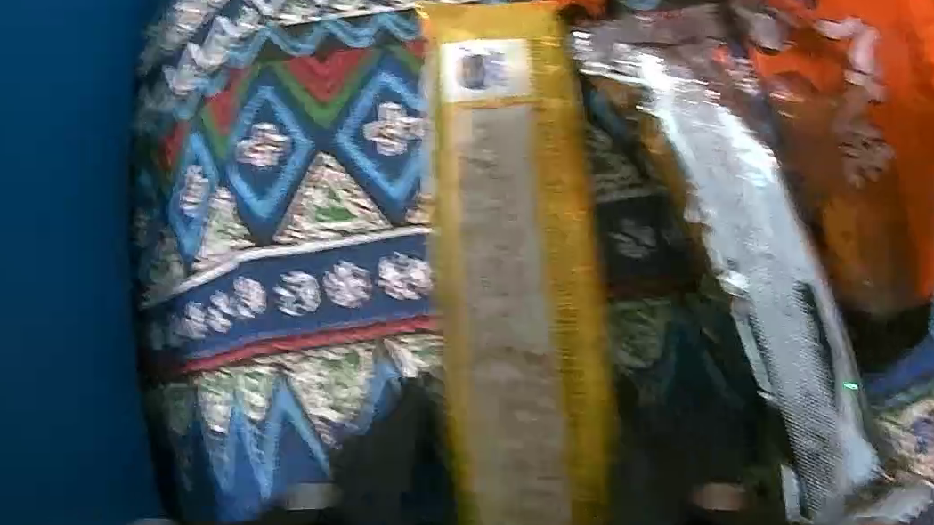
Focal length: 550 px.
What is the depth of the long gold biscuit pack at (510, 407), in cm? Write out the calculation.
Real span ≈ 3.2 cm
Edges: (445, 412), (612, 400)
Span in pixels = √((612 − 445)² + (412 − 400)²) = 167 px
Depth = focal length × real span ÷ span in pixels = 550 × 3.2 ÷ 167 = 10.5 cm
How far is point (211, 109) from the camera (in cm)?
15.3
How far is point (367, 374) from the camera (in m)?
0.127
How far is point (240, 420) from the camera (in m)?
0.127
